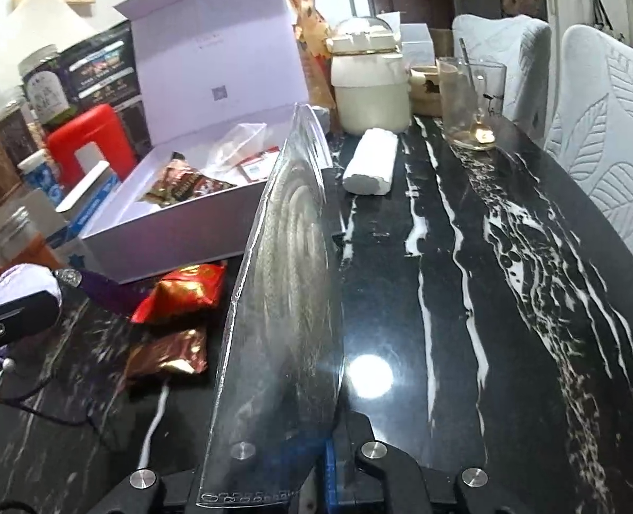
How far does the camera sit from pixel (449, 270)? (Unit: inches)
8.3 inches

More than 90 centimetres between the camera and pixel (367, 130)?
No

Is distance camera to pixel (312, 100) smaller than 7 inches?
No

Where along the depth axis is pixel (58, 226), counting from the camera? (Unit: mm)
226 millimetres

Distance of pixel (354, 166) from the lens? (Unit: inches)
11.9 inches

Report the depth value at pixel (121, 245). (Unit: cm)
24.1 centimetres

